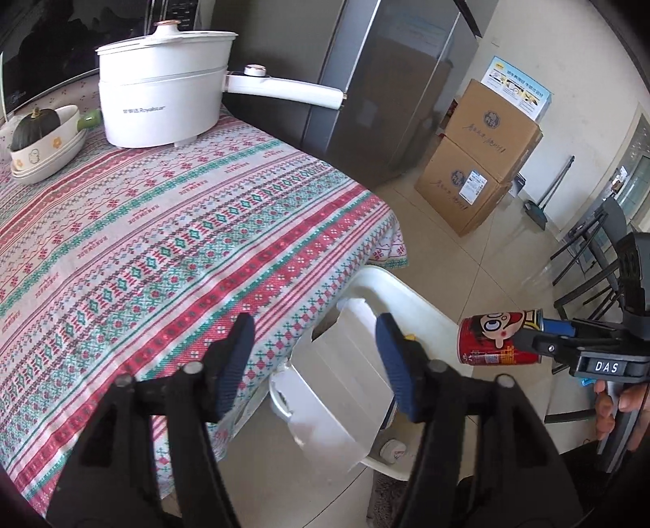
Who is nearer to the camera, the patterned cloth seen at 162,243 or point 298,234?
The patterned cloth seen at 162,243 is in front.
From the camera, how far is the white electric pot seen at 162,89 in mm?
About 224 mm.
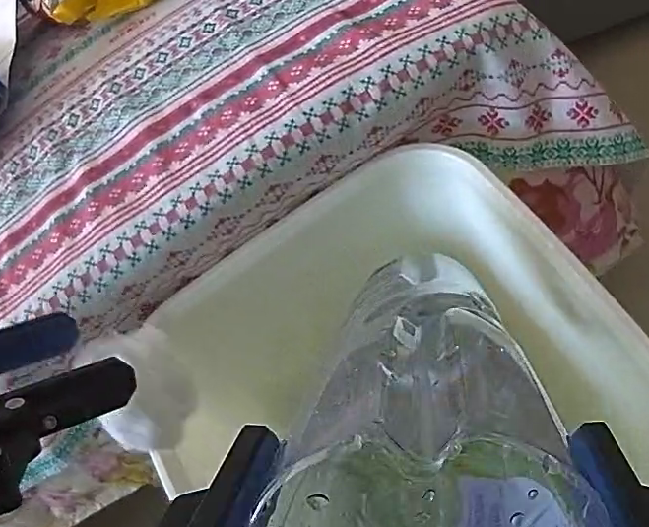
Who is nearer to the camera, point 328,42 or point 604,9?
Point 328,42 is in front.
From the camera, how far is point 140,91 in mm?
About 357 mm.
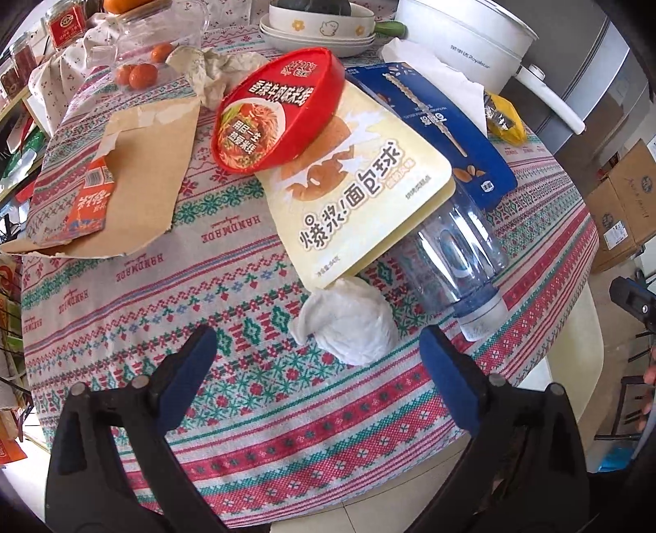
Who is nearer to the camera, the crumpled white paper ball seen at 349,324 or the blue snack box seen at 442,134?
The crumpled white paper ball is in front.
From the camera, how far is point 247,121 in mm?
About 161 mm.
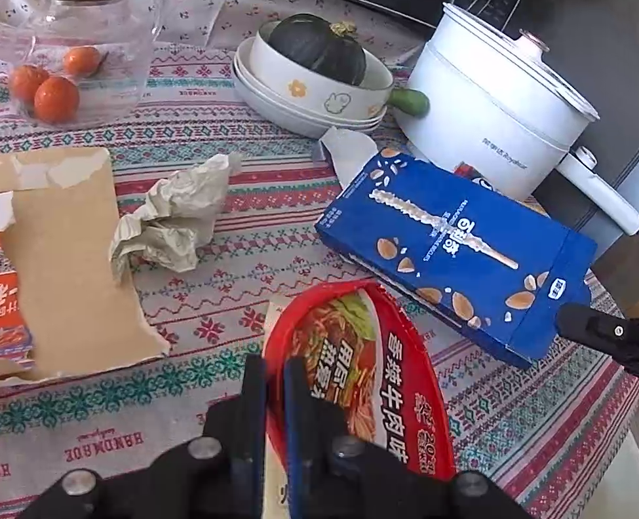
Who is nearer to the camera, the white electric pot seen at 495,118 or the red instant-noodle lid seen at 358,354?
The red instant-noodle lid is in front.
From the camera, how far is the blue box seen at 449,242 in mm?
About 241 mm.
